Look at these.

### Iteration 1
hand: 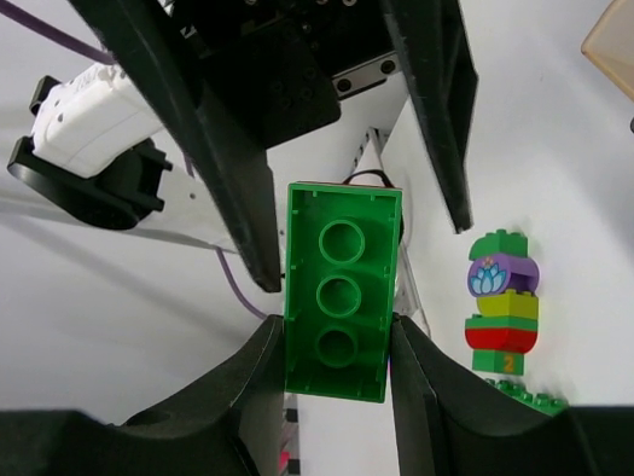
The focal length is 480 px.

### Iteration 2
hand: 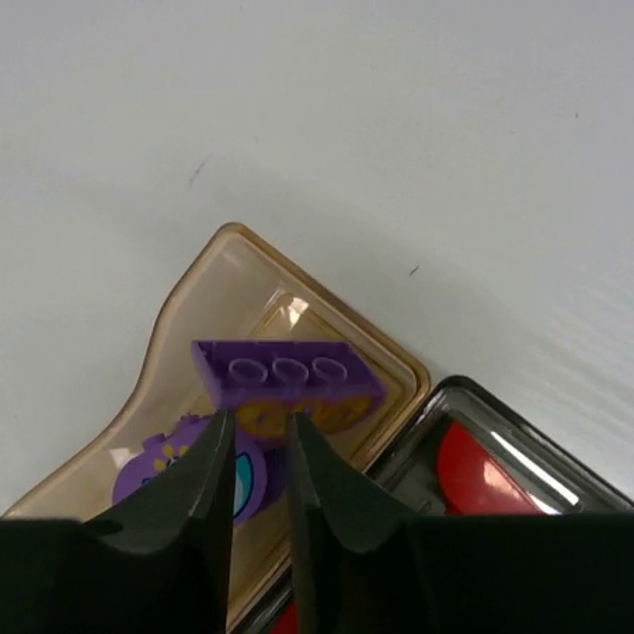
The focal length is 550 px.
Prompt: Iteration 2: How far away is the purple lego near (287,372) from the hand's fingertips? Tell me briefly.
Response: My estimate: 1.8 cm.

